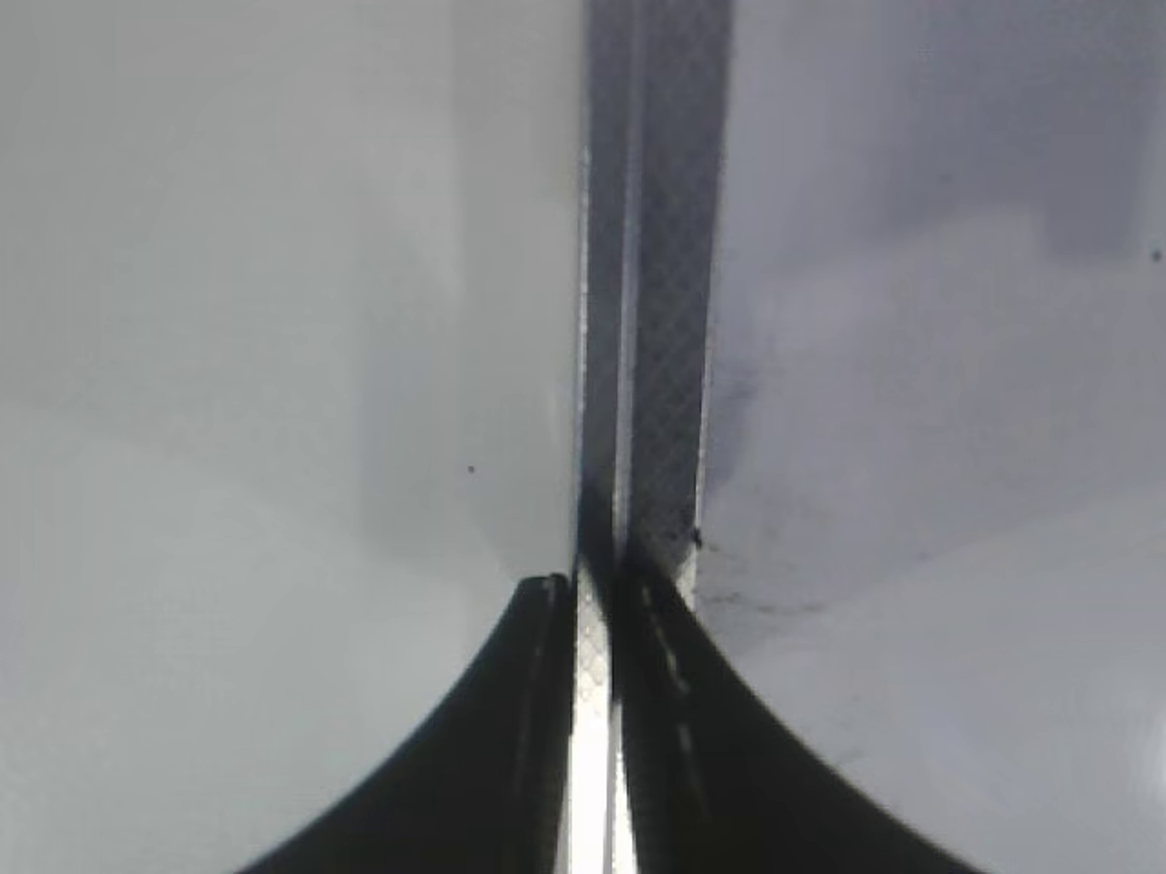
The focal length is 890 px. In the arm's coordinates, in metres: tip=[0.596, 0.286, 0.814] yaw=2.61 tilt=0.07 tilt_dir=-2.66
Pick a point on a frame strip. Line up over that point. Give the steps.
Frame strip: pixel (593, 590)
Spot straight below the gripper: (599, 627)
Offset right in the image ≈ -0.001 m
Offset up in the image ≈ 0.005 m
Image right, in the arm's axes = (cos(yaw), sin(yaw)) = (cos(2.61), sin(2.61)) = (-0.862, 0.507)
Image up, in the arm's axes = (-sin(yaw), cos(yaw)) = (-0.507, -0.862)
Move = offset right * image right + offset up * image up = -0.001 * (-0.862, 0.507) + 0.005 * (-0.507, -0.862) = (-0.002, -0.005) m
Goal = tip + move = (0.596, 0.286) + (-0.002, -0.005) = (0.594, 0.281) m
Distance to move = sqrt((-0.002)^2 + (-0.005)^2) = 0.005 m
Already lined up (within 0.02 m)? 0.005 < 0.02, so yes
